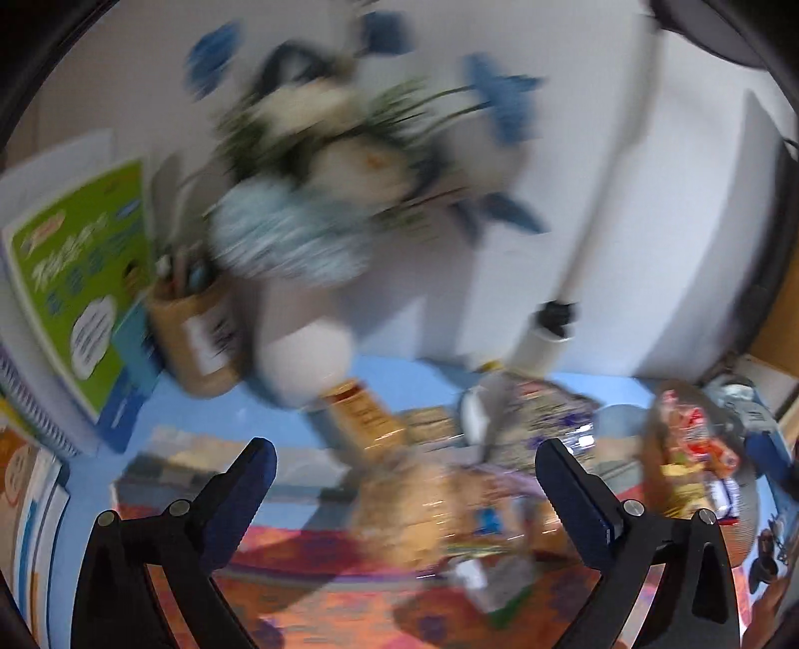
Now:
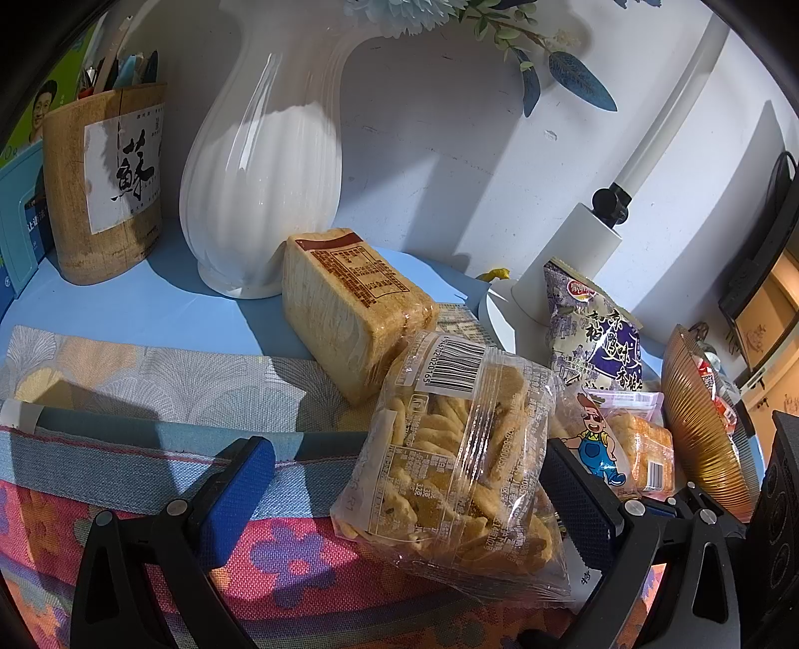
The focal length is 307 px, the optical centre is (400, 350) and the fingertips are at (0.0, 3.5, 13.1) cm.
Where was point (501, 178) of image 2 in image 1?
[477, 298]
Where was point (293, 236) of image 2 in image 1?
[324, 392]
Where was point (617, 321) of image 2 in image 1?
[563, 410]
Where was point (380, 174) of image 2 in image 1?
[385, 314]
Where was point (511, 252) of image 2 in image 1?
[503, 346]
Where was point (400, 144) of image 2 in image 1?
[393, 294]
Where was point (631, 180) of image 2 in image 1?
[567, 291]
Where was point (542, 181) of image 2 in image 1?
[511, 291]
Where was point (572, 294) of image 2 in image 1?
[521, 395]
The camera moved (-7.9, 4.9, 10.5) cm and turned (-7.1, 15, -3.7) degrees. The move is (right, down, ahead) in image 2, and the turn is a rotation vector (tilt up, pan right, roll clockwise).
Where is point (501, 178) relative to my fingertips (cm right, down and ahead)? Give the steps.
Same point in image 1: (477, 298)
Lens distortion: too large to triangulate
Depth ≈ 21.1 cm
Right of the camera ≈ 8.1 cm
Down from the camera ≈ -13.9 cm
From the fingertips = (right, down, depth) − fingertips = (8.1, -13.9, 21.1) − (0.0, 3.5, 13.1) = (8.1, -17.4, 8.0) cm
Between the fingers? no
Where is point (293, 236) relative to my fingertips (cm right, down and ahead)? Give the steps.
Same point in image 1: (324, 392)
Lens distortion: too large to triangulate
Depth ≈ 12.8 cm
Right of the camera ≈ -4.9 cm
Down from the camera ≈ -5.2 cm
From the fingertips = (right, down, depth) − fingertips = (-4.9, -5.2, 12.8) − (0.0, 3.5, 13.1) = (-4.9, -8.7, -0.3) cm
Between the fingers? no
